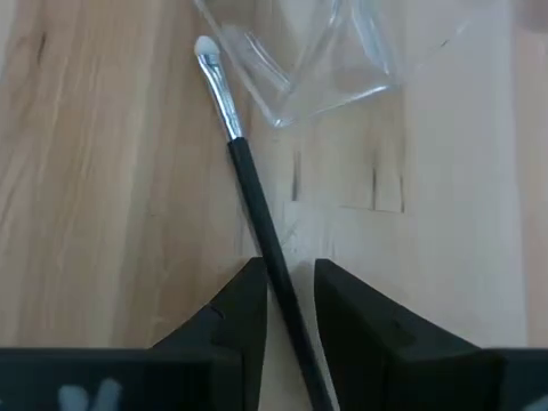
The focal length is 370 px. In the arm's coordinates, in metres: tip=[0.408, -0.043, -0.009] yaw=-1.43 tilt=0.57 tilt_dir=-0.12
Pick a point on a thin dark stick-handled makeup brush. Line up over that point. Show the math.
Thin dark stick-handled makeup brush: pixel (206, 49)
Going straight down, the gripper lands at: (289, 270)
Offset right in the image ≈ -0.027 m
Offset up in the image ≈ 0.069 m
Image right, in the arm's axes = (cos(yaw), sin(yaw)) = (cos(-1.43), sin(-1.43)) = (0.140, -0.990)
Image up, in the arm's axes = (-sin(yaw), cos(yaw)) = (0.990, 0.140)
Move = offset right * image right + offset up * image up = -0.027 * (0.140, -0.990) + 0.069 * (0.990, 0.140) = (0.065, 0.036) m
New position = tip + move = (0.408, -0.043) + (0.065, 0.036) = (0.473, -0.007) m
Length of the move = sqrt(0.065^2 + 0.036^2) = 0.074 m
Already lined up (within 0.02 m)? 0.074 >= 0.02, so no
